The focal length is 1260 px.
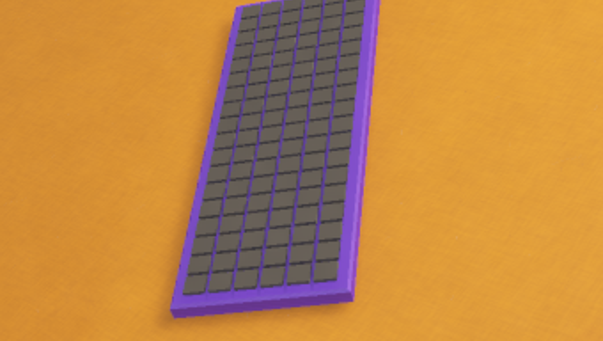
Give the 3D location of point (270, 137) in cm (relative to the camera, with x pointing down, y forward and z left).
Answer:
(-2.5, 98.5, 2.4)

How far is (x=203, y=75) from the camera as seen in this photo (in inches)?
43.28

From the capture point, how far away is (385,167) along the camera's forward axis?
37.46 inches

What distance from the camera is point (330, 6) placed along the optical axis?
1095mm

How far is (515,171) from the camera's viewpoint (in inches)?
35.98

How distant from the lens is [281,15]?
43.71 inches

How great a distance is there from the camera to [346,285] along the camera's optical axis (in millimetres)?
854

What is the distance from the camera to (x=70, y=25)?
1218 mm

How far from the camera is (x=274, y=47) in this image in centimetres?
107.8
